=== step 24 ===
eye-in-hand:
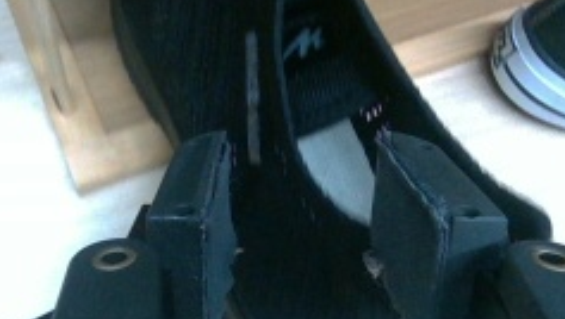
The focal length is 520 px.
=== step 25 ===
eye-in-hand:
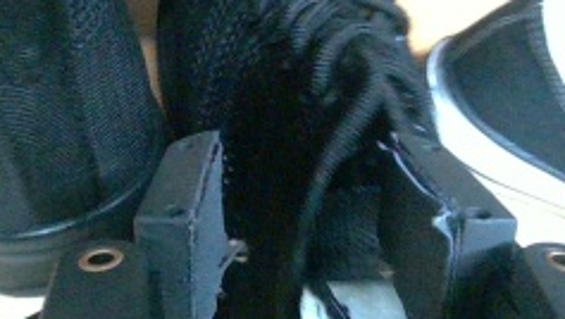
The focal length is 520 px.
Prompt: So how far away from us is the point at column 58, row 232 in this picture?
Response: 140mm

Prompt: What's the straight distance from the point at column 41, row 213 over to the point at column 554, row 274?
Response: 119mm

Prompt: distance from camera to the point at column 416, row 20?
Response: 280mm

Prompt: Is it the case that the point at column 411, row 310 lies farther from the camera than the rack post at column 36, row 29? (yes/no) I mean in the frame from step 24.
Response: no

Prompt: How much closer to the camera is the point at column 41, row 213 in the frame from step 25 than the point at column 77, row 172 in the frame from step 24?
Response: 84mm

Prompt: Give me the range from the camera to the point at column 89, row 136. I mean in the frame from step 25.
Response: 131mm

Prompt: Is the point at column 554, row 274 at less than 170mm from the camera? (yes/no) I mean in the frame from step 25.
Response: yes

